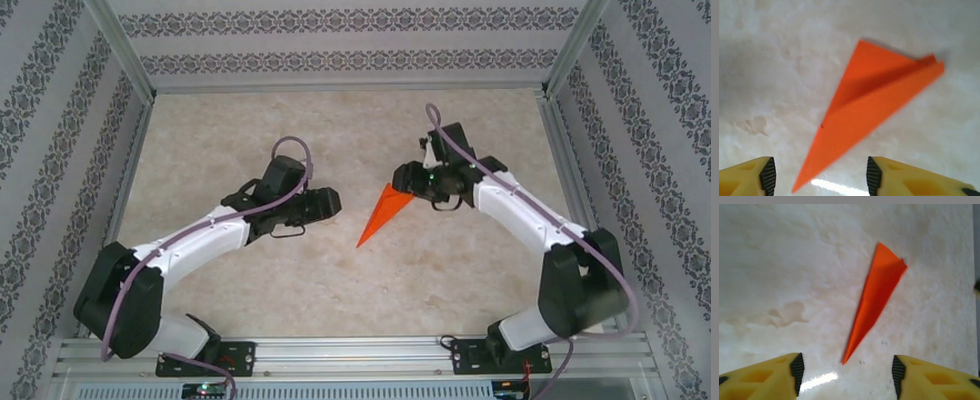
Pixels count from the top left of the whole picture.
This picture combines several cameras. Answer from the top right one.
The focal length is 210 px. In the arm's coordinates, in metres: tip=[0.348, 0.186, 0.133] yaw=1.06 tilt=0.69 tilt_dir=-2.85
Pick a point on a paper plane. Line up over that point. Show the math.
Paper plane: at (875, 99)
Going straight down, the gripper lands at: (886, 125)
Gap right in the image ~ -0.009 m
Gap up in the image ~ 0.025 m
Image right, in the arm's axes = (cos(yaw), sin(yaw)) = (cos(1.06), sin(1.06)) = (0.489, 0.872)
Image up, in the arm's axes = (-sin(yaw), cos(yaw)) = (-0.872, 0.489)
Move = gap right * image right + gap up * image up = -0.009 * (0.489, 0.872) + 0.025 * (-0.872, 0.489) = (-0.026, 0.004) m
New position = tip + move = (0.348, 0.186) + (-0.026, 0.004) = (0.322, 0.190) m
Length of the move = sqrt((-0.026)**2 + 0.004**2) = 0.026 m
Already lined up (within 0.02 m)? 0.026 >= 0.02, so no
